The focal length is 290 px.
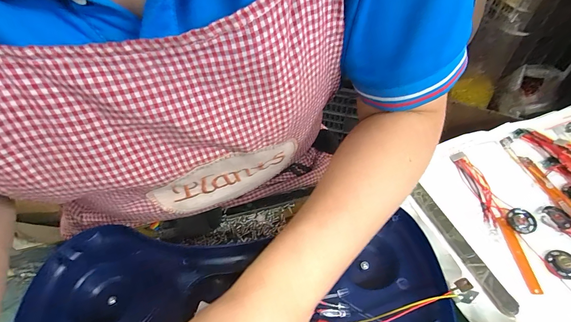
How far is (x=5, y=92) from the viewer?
148 mm

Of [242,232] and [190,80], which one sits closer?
[190,80]

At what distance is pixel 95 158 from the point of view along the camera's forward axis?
17.4 cm

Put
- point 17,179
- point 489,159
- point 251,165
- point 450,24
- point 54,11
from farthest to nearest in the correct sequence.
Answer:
point 489,159 → point 251,165 → point 450,24 → point 17,179 → point 54,11

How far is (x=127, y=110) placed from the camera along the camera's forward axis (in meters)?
0.16

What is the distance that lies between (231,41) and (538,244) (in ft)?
1.18

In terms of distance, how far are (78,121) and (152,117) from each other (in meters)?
0.04

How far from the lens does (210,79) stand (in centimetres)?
16.8

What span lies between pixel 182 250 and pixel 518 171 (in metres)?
0.41

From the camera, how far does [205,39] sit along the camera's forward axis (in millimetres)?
146

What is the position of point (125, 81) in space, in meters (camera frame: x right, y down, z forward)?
(-0.086, -0.043, 0.156)

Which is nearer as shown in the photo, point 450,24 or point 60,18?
point 60,18

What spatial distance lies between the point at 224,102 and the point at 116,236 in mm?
196

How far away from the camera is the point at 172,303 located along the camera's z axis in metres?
0.25

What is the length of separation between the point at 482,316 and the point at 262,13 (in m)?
0.29

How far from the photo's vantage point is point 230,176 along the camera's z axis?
25.2 cm

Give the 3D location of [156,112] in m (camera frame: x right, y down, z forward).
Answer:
(-0.074, -0.028, 0.165)

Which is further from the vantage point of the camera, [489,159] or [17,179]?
[489,159]

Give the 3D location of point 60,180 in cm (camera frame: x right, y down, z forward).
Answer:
(-13.7, 1.2, 17.7)

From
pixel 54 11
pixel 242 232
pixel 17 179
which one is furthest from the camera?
pixel 242 232

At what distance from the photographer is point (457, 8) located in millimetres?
187

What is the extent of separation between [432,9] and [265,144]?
14.0 centimetres

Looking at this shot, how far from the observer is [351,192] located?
215mm
